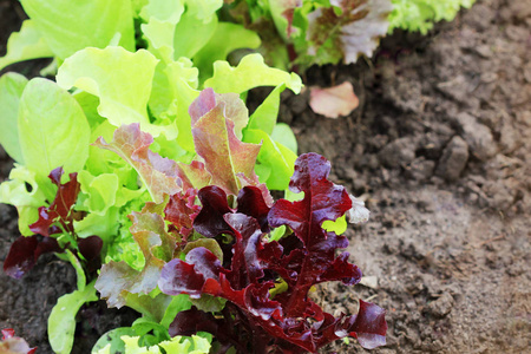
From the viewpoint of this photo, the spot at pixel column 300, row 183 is 0.46 m away.
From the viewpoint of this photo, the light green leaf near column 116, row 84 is 0.52 m away.
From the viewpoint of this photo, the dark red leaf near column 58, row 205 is 0.53 m away.
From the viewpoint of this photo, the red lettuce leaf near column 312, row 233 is 0.47 m away.
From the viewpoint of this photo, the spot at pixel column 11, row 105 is 0.58 m away.
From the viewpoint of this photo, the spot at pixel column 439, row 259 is 0.58 m away.
